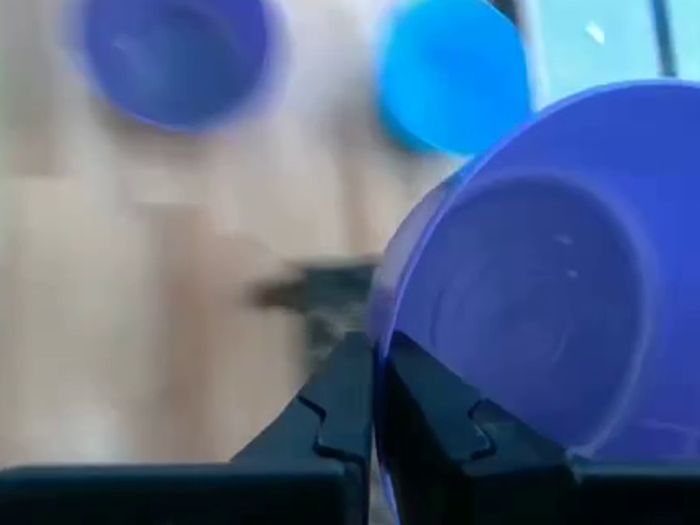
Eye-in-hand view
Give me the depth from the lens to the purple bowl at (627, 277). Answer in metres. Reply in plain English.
The estimated depth of the purple bowl at (627, 277) from the camera is 0.152 metres.
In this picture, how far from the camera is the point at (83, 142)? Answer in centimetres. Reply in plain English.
From the lens, the point at (83, 142) is about 31.3 centimetres away.
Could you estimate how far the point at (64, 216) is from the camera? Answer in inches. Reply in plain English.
The range from the camera to the point at (64, 216) is 12.0 inches.
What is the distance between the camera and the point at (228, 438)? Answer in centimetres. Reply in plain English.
The point at (228, 438) lies at roughly 32.8 centimetres from the camera.
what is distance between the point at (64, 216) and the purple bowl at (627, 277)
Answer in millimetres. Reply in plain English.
The actual distance between the point at (64, 216) and the purple bowl at (627, 277) is close to 295 millimetres.
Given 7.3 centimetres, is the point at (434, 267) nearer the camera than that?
no
